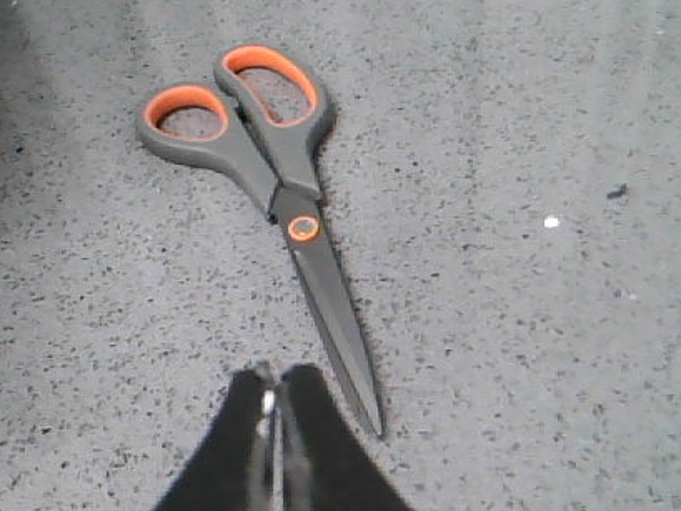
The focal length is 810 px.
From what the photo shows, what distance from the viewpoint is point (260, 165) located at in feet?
1.02

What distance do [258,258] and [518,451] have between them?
11.0 centimetres

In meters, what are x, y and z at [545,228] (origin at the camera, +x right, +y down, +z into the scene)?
(0.071, -0.010, 0.290)

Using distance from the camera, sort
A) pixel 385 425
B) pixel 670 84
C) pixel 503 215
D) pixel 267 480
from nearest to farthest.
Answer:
pixel 267 480
pixel 385 425
pixel 503 215
pixel 670 84

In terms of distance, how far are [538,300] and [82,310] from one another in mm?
155

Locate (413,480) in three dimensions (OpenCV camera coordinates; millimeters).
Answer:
(20, 62, 233)

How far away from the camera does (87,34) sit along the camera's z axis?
403 millimetres

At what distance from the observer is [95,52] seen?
391 mm

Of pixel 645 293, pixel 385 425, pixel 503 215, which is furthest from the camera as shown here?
pixel 503 215

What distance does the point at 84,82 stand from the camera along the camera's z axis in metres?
0.38

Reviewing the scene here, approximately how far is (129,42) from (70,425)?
21.4cm

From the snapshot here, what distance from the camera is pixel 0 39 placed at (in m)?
0.41

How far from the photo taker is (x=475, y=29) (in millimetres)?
373

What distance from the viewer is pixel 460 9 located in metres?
0.39

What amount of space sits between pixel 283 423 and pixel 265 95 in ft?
0.90

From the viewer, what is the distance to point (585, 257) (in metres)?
0.28

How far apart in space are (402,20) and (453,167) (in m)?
0.10

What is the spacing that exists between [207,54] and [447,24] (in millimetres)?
114

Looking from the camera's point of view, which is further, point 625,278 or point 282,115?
point 282,115

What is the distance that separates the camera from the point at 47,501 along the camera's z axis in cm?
23.7

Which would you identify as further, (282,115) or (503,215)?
(282,115)

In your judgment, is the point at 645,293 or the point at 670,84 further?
the point at 670,84

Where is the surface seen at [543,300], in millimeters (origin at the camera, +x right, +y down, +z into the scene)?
(65, 14, 269)
